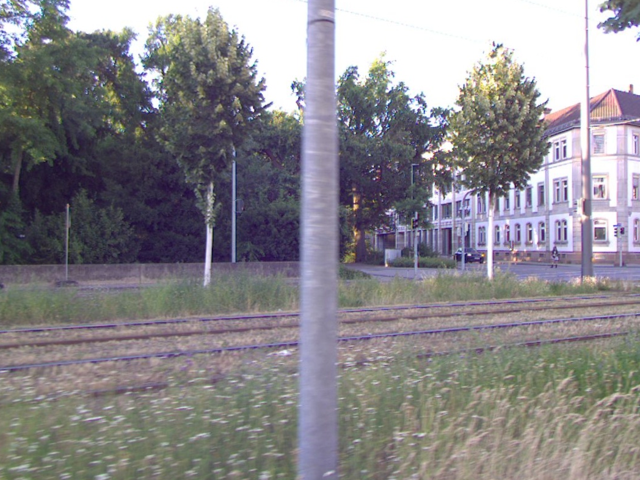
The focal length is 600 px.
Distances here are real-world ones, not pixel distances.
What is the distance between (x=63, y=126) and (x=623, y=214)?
47366 millimetres

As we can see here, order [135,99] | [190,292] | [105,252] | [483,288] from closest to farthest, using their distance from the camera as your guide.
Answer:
[190,292], [483,288], [105,252], [135,99]

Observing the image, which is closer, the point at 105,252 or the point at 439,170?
the point at 105,252

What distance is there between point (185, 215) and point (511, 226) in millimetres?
49312

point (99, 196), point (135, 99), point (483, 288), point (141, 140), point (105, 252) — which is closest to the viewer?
point (483, 288)

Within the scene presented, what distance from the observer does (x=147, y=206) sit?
84.1 ft

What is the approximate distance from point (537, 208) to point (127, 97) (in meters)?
41.1

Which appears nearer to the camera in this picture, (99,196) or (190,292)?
(190,292)

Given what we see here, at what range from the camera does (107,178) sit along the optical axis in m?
25.0

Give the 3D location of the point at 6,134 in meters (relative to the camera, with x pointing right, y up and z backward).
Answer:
(-14.01, 4.52, -26.13)

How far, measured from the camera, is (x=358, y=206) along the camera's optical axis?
60.3 m

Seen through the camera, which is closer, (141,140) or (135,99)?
(141,140)

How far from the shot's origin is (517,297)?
14.6 meters

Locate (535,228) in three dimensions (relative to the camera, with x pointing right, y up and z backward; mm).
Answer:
(22054, 1097, -62725)

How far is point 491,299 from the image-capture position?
1398cm

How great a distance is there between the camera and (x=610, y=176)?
54.3 m

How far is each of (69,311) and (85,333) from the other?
2.68 metres

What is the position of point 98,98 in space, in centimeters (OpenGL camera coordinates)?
(-940, 574, -2495)

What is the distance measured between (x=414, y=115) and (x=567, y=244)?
1842 centimetres

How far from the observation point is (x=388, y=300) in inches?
525

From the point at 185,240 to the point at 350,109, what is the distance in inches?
1278

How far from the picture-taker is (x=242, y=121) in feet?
49.0

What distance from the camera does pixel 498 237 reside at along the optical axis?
234 ft
